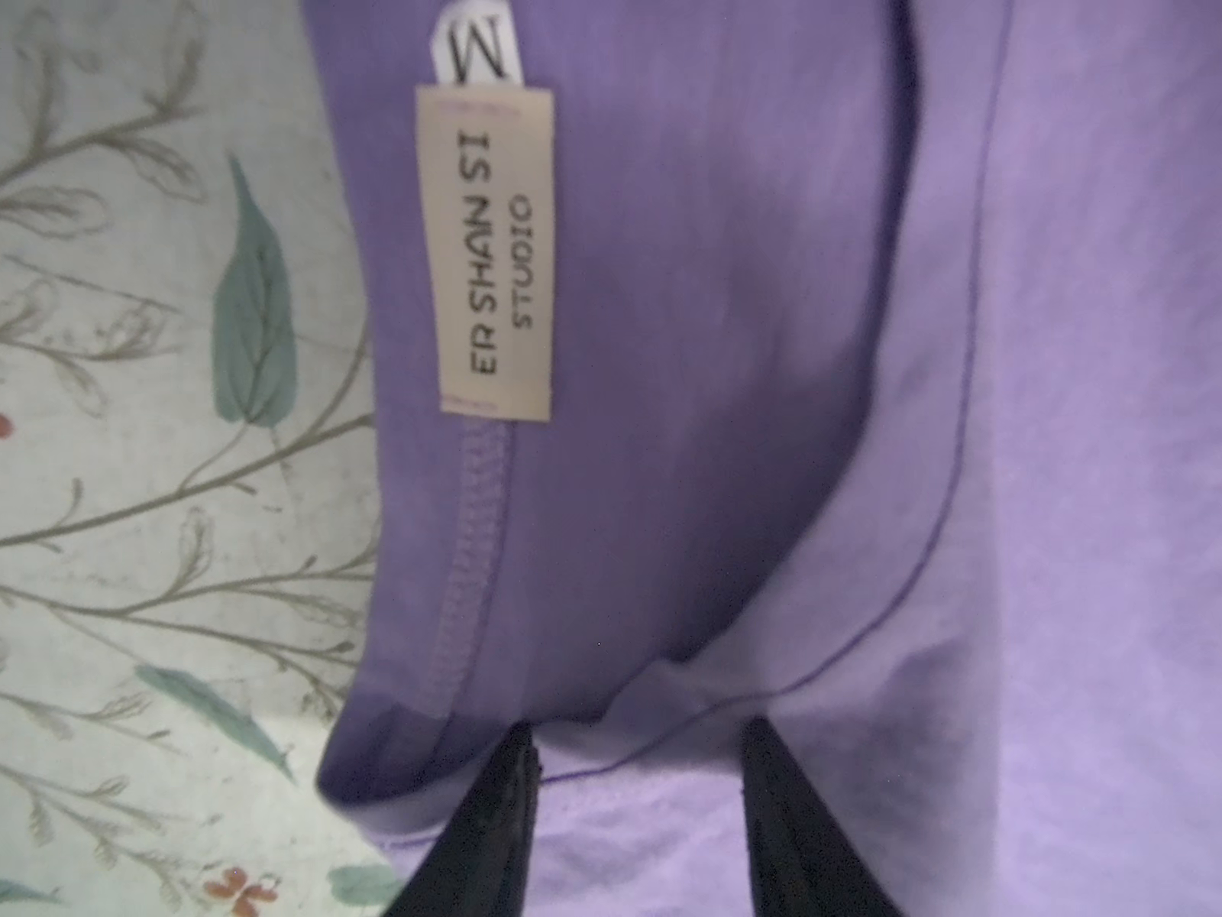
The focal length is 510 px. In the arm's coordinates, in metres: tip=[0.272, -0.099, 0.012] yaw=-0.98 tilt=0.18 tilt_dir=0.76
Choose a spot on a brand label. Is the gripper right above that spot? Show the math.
Brand label: at (496, 254)
Where the gripper would land: (631, 755)
Gap right in the picture ~ -0.018 m
Gap up in the picture ~ 0.081 m
Picture right, in the arm's axes = (cos(yaw), sin(yaw)) = (cos(-0.98), sin(-0.98)) = (0.557, -0.830)
Picture up, in the arm's axes = (-sin(yaw), cos(yaw)) = (0.830, 0.557)
Move = gap right * picture right + gap up * picture up = -0.018 * (0.557, -0.830) + 0.081 * (0.830, 0.557) = (0.057, 0.060) m
Target = tip + move = (0.272, -0.099) + (0.057, 0.060) = (0.329, -0.039) m
Distance to move = sqrt(0.057**2 + 0.060**2) = 0.083 m
Lined up (within 0.02 m)? 0.083 >= 0.02, so no
